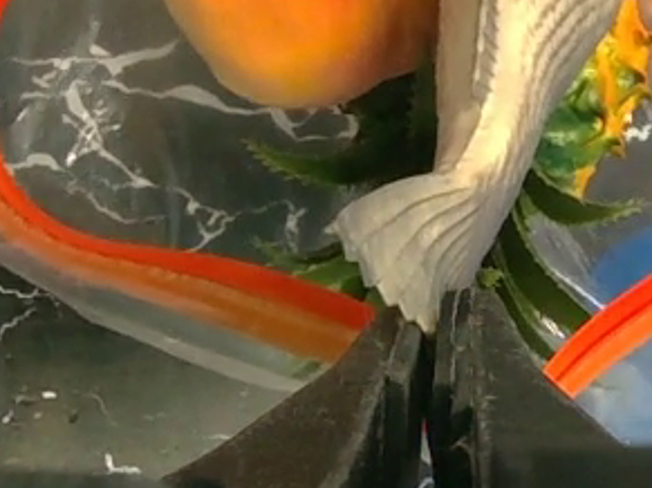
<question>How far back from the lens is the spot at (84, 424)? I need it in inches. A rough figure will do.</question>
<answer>13 in</answer>
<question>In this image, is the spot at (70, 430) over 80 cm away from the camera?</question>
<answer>nope</answer>
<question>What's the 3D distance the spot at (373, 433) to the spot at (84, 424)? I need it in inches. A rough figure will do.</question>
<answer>10 in</answer>
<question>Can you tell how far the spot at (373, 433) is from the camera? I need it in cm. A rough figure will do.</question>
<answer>9 cm</answer>
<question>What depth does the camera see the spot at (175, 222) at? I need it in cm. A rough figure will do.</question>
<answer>35 cm</answer>
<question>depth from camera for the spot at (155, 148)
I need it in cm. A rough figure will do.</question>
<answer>35 cm</answer>
